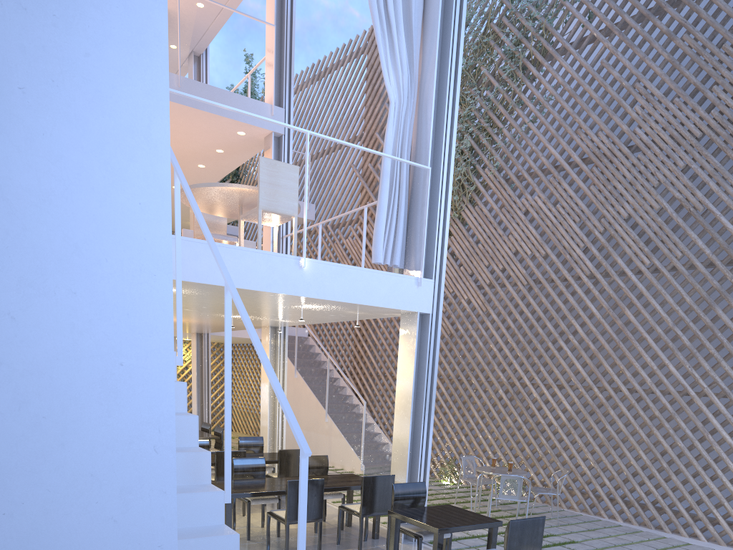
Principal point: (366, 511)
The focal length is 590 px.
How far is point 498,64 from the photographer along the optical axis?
181 inches

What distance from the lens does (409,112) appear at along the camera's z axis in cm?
286

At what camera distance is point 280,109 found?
13.8 ft

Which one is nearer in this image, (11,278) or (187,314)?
(11,278)

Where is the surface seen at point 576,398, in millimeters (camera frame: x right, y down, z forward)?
(1539, -830, 4315)

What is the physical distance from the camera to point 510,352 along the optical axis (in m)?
4.73

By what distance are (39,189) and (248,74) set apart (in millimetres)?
5317

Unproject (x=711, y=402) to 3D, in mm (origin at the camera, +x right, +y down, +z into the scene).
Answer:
(2147, -684, 3668)

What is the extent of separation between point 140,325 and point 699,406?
3885 millimetres

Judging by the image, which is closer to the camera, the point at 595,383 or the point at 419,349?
the point at 419,349

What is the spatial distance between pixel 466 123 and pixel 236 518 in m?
3.75

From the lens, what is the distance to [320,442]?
5937 mm

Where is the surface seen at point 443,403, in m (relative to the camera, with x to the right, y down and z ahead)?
(0.70, -0.98, 5.33)

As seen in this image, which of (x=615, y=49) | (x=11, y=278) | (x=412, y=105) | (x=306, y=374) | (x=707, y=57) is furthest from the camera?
(x=306, y=374)

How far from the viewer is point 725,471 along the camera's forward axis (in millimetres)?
3649

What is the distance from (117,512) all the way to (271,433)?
426 cm

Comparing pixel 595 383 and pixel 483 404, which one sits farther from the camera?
pixel 483 404

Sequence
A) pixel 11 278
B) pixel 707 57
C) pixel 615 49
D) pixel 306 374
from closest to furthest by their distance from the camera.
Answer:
pixel 11 278
pixel 707 57
pixel 615 49
pixel 306 374

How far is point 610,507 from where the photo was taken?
13.7 ft

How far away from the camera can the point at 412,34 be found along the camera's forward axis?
276 cm

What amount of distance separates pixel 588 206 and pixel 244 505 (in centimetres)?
319

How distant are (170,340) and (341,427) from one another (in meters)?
5.25

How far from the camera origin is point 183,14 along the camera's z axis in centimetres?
489
